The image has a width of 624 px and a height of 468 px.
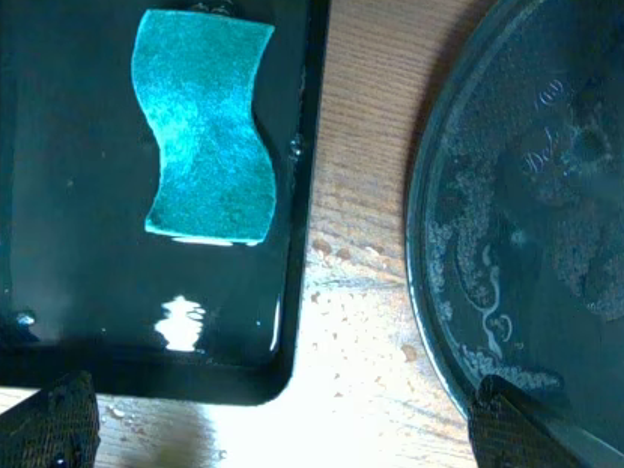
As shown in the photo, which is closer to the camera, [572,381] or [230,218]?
[230,218]

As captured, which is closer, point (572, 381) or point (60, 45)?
point (60, 45)

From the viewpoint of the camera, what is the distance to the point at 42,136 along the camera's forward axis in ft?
0.867

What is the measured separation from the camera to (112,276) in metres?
0.281

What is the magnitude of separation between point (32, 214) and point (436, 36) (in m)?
0.252

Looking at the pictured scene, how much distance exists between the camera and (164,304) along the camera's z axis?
0.942 ft

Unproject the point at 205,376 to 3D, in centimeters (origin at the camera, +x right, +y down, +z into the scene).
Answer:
(-6.2, 8.3, 28.2)

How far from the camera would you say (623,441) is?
325mm

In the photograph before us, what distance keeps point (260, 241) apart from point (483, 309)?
0.462 ft

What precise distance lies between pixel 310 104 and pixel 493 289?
156 millimetres

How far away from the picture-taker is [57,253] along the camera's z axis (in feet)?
0.906

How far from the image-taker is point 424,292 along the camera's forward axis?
292mm

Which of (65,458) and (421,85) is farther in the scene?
(421,85)

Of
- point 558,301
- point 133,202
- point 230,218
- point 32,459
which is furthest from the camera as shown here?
point 558,301

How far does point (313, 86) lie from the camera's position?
0.255m

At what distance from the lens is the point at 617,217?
0.300 m

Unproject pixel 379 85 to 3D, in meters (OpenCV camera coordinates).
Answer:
(0.038, -0.085, 0.280)

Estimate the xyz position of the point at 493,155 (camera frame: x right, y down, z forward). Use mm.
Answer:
(104, -45, 286)

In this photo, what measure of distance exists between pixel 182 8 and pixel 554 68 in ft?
0.690

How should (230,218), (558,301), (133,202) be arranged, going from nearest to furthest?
1. (230,218)
2. (133,202)
3. (558,301)

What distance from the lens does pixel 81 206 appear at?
273 mm

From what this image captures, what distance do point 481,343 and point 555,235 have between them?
7.8cm

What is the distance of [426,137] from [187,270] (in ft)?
0.510
